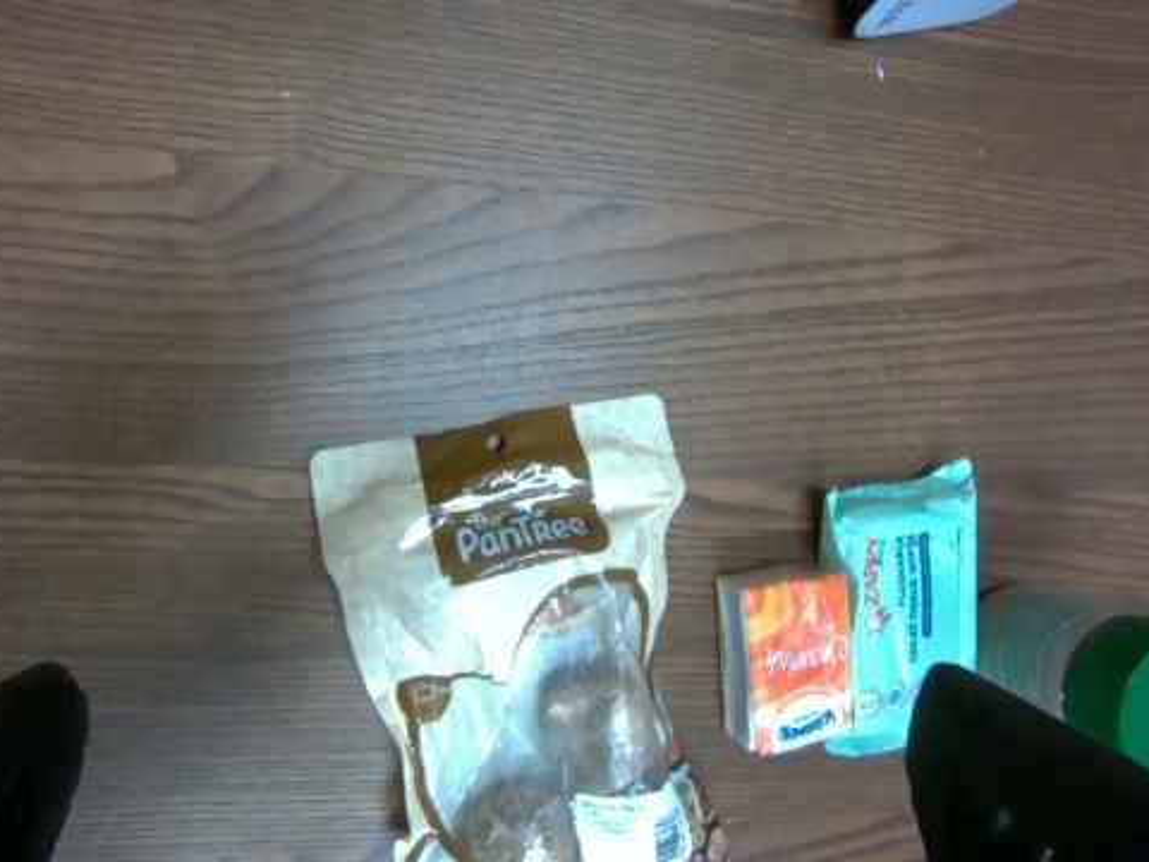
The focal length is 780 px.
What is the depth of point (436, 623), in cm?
30.7
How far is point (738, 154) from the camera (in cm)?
34.9
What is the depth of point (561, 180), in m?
0.333
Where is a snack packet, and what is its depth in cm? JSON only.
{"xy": [494, 523], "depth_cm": 31.0}
